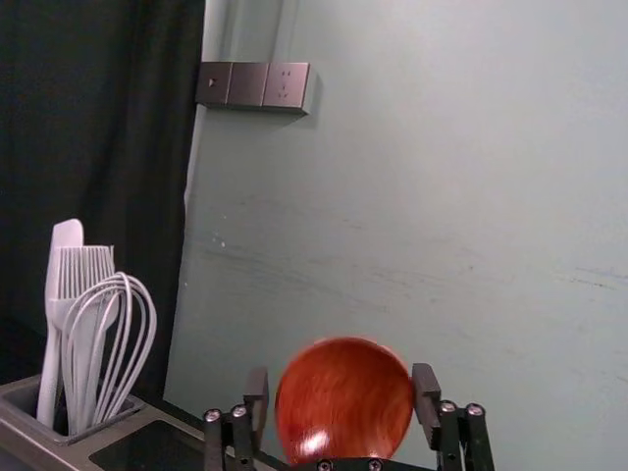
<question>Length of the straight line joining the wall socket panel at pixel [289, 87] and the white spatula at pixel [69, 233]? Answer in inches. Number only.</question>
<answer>22.4</answer>
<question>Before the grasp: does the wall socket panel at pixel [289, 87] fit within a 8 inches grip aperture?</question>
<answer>yes</answer>
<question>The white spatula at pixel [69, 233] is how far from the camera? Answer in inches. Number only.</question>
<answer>9.6</answer>
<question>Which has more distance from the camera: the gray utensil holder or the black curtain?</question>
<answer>black curtain</answer>
